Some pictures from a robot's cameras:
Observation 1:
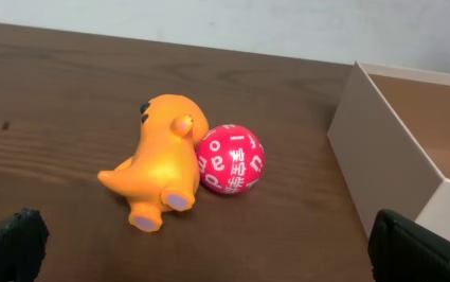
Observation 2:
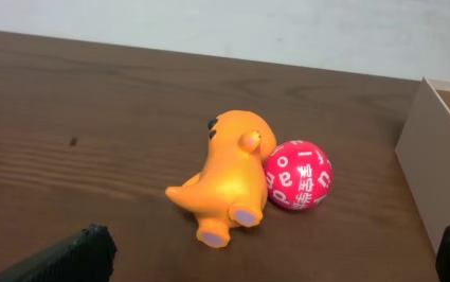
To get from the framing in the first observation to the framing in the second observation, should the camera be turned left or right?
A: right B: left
B

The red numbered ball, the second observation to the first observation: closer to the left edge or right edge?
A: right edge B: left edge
B

